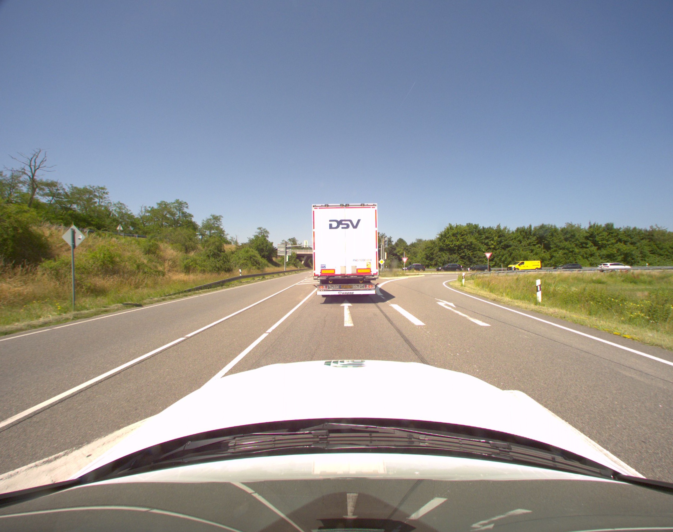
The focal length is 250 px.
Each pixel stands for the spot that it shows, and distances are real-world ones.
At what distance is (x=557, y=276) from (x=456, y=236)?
20.8m

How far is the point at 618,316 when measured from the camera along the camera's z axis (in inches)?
326

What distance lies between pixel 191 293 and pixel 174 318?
7537 millimetres

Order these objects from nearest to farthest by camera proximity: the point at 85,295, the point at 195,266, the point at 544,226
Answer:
the point at 85,295 < the point at 195,266 < the point at 544,226

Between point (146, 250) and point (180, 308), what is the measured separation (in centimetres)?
1783

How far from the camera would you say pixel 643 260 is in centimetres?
5268

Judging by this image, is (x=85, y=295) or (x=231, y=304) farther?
(x=85, y=295)

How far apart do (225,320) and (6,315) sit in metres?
8.11

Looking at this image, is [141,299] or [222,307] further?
[141,299]

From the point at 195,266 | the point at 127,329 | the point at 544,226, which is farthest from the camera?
the point at 544,226

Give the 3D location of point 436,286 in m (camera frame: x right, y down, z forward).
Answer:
(6.97, 1.59, 18.41)

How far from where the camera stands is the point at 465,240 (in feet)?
175

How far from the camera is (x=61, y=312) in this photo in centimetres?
924

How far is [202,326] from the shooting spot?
21.7 feet

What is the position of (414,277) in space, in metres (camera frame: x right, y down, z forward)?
(8.94, 1.50, 30.57)

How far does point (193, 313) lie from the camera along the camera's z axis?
8499mm

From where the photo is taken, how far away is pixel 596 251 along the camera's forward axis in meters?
51.8

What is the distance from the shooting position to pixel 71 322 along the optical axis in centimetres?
741

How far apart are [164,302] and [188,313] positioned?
13.5 feet

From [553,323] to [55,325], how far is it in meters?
13.8

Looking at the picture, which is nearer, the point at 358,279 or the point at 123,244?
the point at 358,279

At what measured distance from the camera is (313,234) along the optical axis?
9950mm

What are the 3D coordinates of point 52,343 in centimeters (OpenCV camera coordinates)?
(-613, 165, 535)
